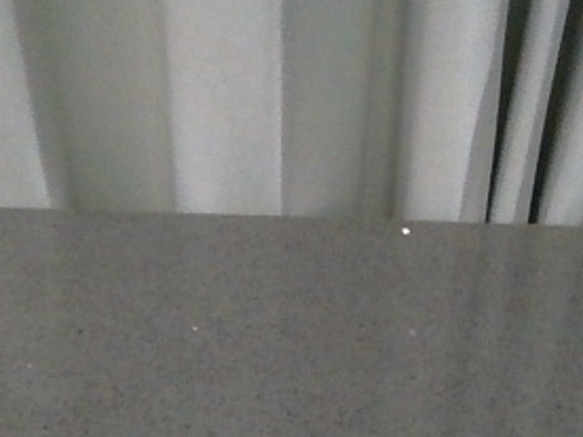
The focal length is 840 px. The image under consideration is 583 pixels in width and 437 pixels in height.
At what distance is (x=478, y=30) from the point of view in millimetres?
613

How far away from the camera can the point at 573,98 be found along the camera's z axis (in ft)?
2.128

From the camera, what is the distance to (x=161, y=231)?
26.84 inches

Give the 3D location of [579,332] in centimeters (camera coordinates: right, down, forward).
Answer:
(19.1, 7.6, 56.2)

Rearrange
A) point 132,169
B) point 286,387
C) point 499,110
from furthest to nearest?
point 132,169 → point 499,110 → point 286,387

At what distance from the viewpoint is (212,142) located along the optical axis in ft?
2.249

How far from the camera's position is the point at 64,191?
28.60 inches

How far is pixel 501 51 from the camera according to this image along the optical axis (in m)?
0.625

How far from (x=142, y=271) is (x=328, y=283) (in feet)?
0.449

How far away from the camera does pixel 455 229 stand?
0.703m

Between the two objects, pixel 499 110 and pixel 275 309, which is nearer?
pixel 275 309

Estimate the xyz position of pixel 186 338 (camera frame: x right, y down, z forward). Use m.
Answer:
(-0.068, 0.078, 0.540)

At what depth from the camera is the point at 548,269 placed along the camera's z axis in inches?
25.27

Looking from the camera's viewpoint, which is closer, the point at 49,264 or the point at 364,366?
the point at 364,366

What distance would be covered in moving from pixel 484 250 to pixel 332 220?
12.6cm

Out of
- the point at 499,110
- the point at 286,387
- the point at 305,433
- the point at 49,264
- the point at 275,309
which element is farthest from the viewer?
the point at 499,110

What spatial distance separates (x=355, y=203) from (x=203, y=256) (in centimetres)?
14.8

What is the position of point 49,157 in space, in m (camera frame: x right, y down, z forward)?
(-0.202, -0.051, 0.704)

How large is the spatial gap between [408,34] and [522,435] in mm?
316

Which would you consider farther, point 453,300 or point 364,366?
point 453,300

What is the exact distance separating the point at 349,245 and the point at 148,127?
19.0cm

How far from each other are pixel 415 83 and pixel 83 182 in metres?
0.291

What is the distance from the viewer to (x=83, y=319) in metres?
0.555
